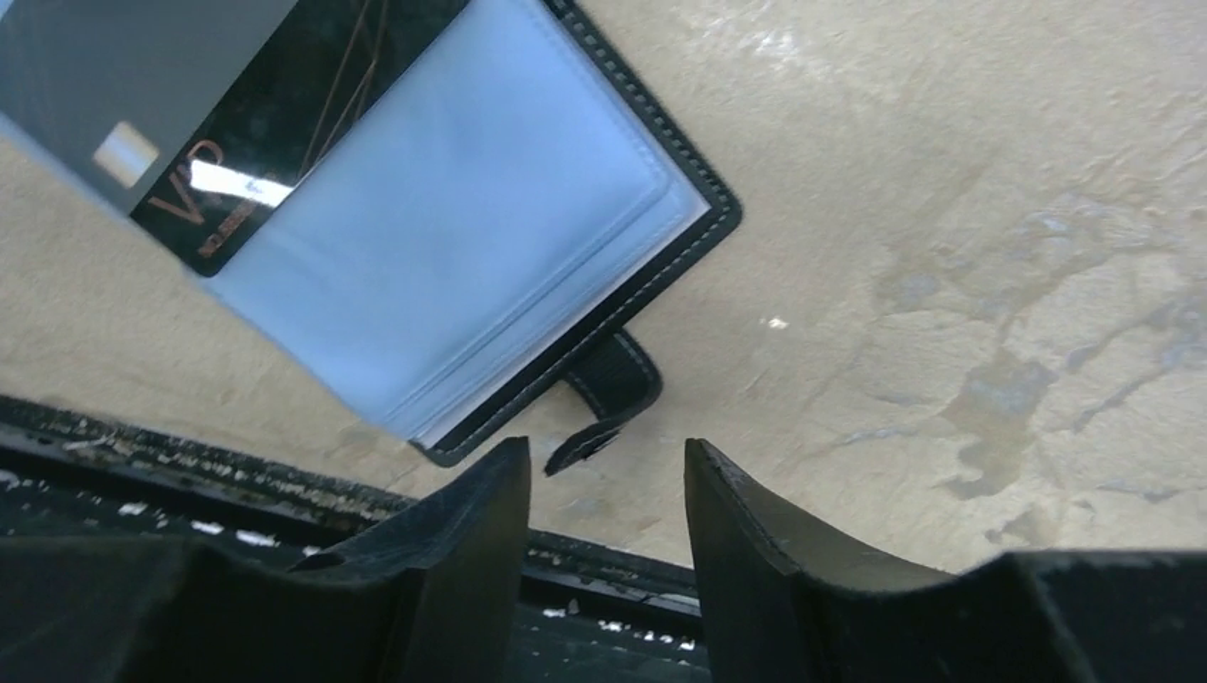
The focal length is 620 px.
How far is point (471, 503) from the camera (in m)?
0.098
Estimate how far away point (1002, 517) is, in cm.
18.9
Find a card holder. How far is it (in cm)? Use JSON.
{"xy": [513, 202], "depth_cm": 13.4}
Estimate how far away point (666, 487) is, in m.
0.180
